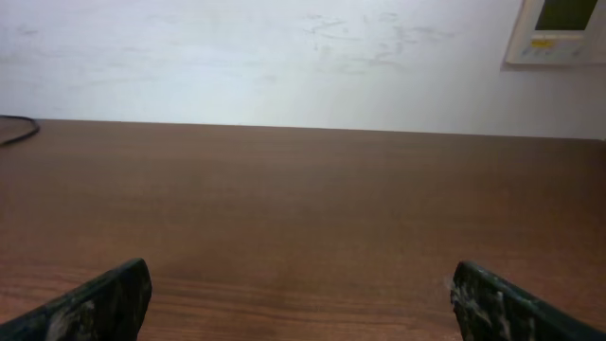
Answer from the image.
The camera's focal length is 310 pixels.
Query: Estimate the camera's range to the white wall at (283,57). (in inches) Digits only.
Result: 22.8
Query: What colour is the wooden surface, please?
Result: The wooden surface is brown.
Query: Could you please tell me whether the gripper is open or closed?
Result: The gripper is open.
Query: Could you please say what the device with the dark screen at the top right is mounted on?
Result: On the wall
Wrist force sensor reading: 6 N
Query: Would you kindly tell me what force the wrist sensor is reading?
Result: The wrist force sensor is reading 6 N.
Query: So how far is the white wall at (283,57) from the small panel at (559,27)? (in inches) Digits only.
Result: 18.9
Query: What is the true 3D distance from the spot at (436,100) to the spot at (467,74)? (in inches) Digits only.
Result: 2.8
Query: Which sits closer to the camera, the spot at (530,77) or the spot at (92,177), in this frame?
Result: spot at (92,177)
